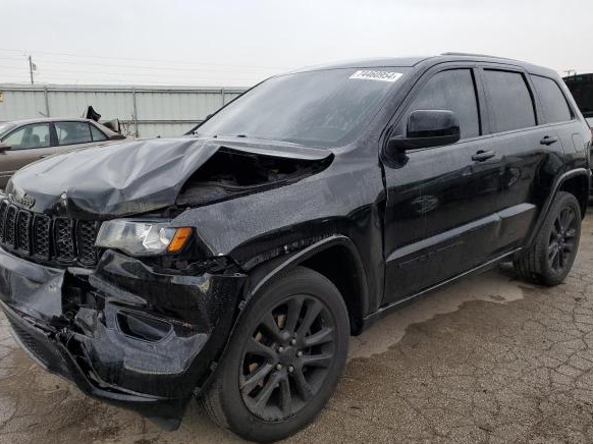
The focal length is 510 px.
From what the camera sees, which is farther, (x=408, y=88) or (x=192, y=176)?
(x=408, y=88)

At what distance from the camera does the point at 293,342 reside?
2316mm

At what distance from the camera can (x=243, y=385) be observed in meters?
2.14

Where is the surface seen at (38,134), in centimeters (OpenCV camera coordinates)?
(-462, -156, 911)

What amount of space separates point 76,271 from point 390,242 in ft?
5.01

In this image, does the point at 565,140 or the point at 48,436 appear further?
the point at 565,140

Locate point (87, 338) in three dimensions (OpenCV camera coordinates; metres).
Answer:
(-0.80, 0.45, 1.94)

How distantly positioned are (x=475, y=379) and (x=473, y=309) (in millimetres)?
1161

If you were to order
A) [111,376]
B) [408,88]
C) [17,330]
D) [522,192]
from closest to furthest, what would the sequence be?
[111,376], [17,330], [408,88], [522,192]

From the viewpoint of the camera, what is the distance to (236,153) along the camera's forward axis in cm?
221

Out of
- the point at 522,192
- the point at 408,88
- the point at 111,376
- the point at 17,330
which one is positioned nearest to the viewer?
the point at 111,376

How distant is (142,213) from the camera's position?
1.97 meters

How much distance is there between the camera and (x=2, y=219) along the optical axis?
2.52 meters

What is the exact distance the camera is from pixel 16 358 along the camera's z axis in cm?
317

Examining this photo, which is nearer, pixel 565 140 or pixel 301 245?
pixel 301 245

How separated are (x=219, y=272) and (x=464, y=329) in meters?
2.31

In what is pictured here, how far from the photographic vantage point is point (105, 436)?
2402mm

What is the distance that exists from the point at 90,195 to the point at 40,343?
26.1 inches

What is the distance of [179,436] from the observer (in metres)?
2.41

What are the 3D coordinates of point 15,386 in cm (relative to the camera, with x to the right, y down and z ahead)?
(-158, 93, 285)

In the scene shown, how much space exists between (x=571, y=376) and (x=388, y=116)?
1.82 meters

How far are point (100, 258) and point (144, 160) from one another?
0.47m

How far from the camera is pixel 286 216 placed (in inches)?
85.4
